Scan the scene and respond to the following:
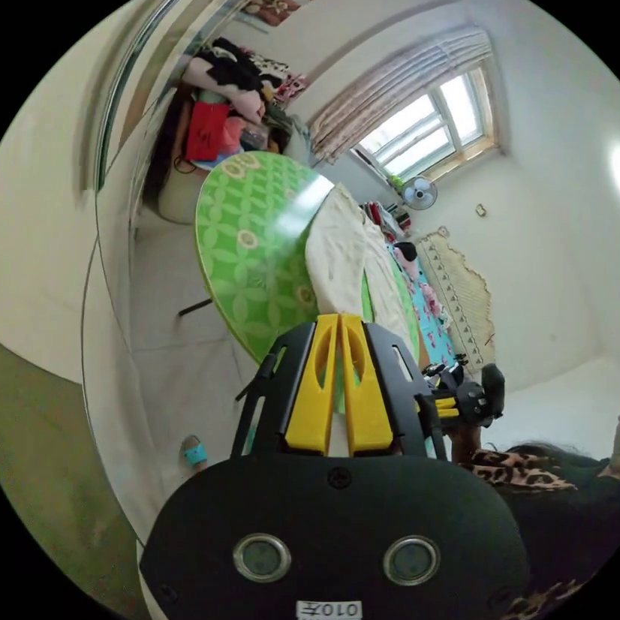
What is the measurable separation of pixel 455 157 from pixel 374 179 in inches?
72.98

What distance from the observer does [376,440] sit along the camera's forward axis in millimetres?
58

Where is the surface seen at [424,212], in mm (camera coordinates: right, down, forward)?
(2092, -1839, 3322)

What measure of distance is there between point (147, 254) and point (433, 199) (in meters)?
3.49

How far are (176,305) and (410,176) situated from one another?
400.5 cm

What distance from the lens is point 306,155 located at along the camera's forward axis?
1891mm

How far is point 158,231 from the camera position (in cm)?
112.5

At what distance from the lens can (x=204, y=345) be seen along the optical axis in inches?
44.28

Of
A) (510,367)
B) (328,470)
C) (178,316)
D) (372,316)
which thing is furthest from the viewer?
(510,367)

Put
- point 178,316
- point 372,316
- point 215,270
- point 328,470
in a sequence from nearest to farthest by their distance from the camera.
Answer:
point 328,470 → point 215,270 → point 372,316 → point 178,316

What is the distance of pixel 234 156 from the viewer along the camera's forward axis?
63.5 cm

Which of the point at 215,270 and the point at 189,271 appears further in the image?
the point at 189,271

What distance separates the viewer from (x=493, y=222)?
249.4 centimetres

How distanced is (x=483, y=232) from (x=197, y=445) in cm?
438.0

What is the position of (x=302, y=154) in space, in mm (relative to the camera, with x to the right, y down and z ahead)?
(-113, -1592, 1828)

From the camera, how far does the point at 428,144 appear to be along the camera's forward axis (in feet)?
8.53

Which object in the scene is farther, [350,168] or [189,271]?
[350,168]

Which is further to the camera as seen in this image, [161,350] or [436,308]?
[436,308]

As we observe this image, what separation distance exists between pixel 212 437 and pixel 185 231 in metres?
1.30

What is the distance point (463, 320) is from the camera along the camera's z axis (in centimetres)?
292.0

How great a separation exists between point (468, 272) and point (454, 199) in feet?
4.56

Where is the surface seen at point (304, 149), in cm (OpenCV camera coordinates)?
(-9.4, -166.4, 183.5)

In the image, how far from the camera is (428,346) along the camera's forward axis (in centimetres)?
219.4
